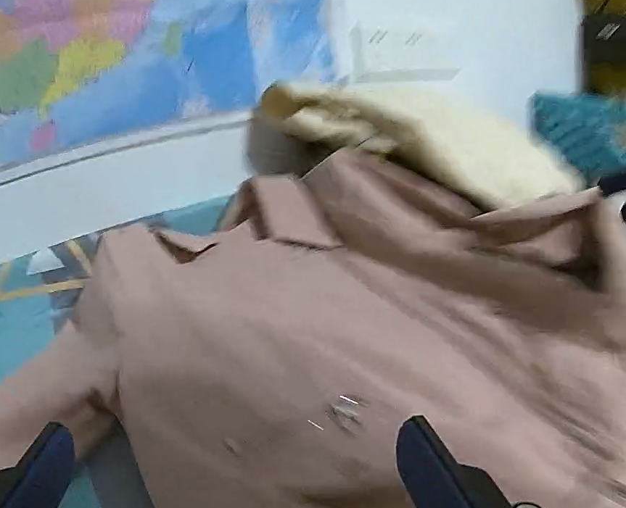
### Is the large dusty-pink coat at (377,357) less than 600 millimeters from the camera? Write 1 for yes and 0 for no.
1

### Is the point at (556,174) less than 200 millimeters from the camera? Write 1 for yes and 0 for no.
0

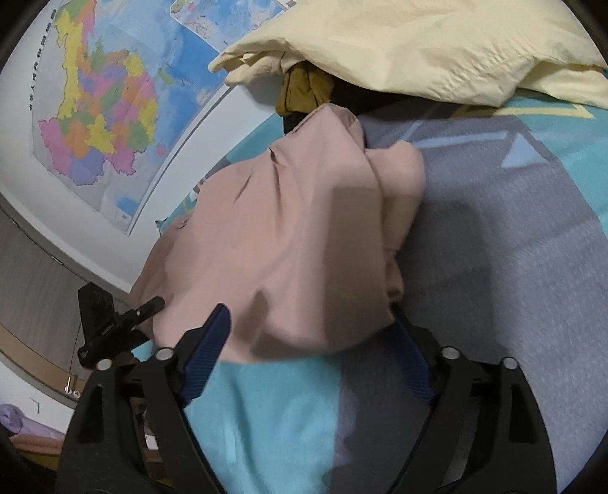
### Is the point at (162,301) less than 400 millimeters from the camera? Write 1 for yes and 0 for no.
1

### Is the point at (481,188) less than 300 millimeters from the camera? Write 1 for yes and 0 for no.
1

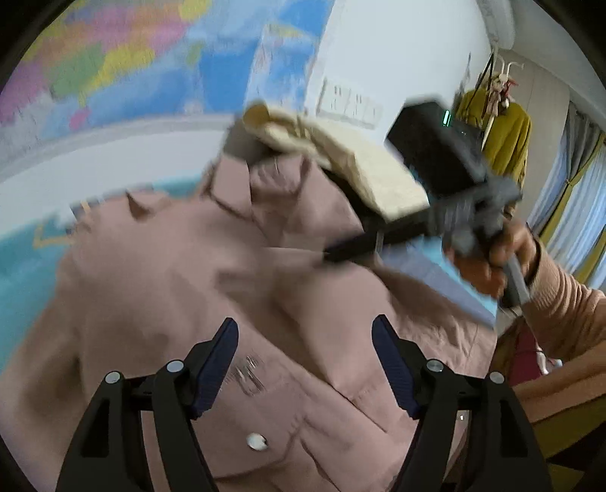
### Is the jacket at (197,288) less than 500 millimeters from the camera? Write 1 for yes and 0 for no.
1

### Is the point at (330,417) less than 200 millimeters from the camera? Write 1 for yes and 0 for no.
1

